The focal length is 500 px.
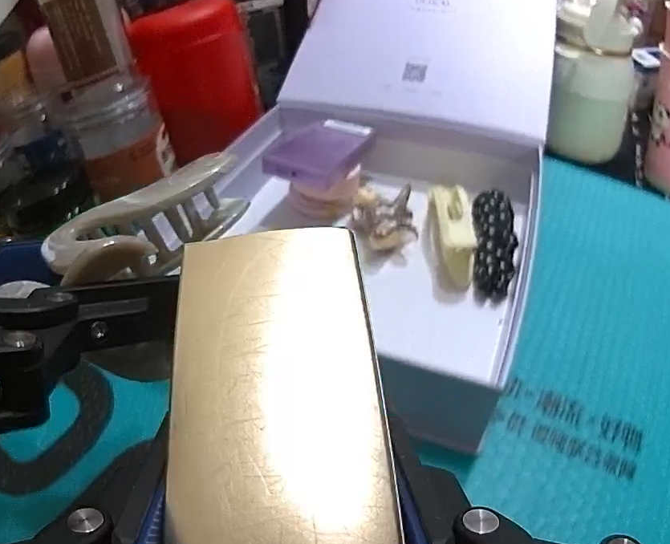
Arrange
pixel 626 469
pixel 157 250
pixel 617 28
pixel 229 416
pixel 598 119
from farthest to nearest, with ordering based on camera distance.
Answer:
pixel 598 119 > pixel 617 28 > pixel 626 469 > pixel 157 250 > pixel 229 416

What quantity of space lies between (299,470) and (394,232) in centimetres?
25.6

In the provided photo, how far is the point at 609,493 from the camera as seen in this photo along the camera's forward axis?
207 millimetres

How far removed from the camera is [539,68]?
1.156 feet

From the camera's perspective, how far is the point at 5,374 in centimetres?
7.7

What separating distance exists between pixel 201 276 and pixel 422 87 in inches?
12.34

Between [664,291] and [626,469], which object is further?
[664,291]

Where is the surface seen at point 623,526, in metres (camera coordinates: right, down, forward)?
(0.148, 0.123, 0.193)

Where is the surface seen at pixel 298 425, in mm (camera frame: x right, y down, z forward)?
(-7, 30, 93)

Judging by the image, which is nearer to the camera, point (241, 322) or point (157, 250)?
point (241, 322)

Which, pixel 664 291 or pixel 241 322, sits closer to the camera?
pixel 241 322

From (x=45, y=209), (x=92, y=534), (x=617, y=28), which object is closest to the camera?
(x=92, y=534)

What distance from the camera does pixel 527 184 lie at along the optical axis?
1.183 ft

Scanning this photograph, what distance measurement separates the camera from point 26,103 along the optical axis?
33.8 cm

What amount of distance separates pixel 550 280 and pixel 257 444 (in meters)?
0.279

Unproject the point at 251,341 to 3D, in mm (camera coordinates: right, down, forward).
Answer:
(-18, 15, 105)

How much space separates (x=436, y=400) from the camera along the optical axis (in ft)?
0.710

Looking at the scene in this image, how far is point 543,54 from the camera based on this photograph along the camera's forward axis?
35.5cm

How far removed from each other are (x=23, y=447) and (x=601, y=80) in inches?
20.28

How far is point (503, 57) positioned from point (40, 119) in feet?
1.255

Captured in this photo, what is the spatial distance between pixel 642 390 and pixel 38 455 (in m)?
0.356

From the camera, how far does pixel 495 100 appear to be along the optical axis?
35.4 centimetres

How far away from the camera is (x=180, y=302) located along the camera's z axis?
0.366 feet
